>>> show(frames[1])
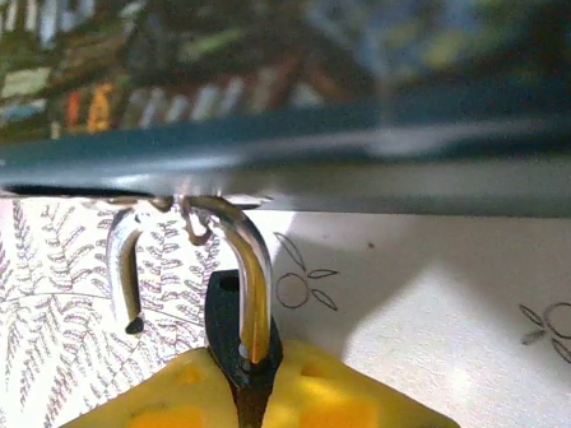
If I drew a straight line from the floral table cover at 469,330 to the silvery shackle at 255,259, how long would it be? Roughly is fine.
4 cm.
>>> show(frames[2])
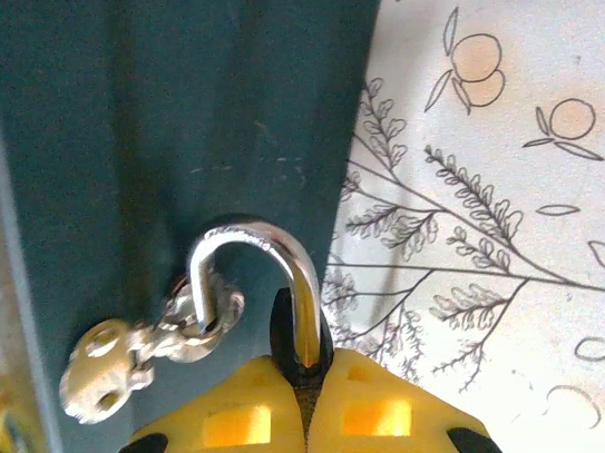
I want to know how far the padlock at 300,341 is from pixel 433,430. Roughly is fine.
3 cm.
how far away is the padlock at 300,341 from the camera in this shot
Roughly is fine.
9 cm.
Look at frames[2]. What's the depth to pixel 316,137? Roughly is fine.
10 cm.
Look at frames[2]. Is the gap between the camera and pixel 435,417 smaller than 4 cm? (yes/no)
No.
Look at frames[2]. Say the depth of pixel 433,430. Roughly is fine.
6 cm.
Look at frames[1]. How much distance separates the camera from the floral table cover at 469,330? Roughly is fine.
9 cm.
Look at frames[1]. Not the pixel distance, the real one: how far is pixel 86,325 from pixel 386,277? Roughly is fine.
10 cm.
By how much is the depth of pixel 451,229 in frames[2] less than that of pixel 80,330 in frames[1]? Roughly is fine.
6 cm.
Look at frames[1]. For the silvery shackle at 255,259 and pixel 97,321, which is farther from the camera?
Pixel 97,321.
